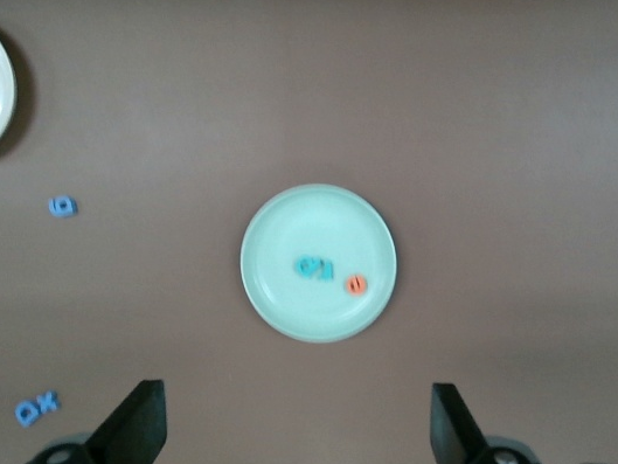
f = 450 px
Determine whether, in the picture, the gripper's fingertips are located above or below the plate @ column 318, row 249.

below

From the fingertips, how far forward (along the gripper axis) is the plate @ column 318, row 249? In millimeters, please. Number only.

430

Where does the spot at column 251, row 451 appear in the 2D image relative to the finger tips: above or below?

below

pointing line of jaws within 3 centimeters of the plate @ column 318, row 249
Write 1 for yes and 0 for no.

1

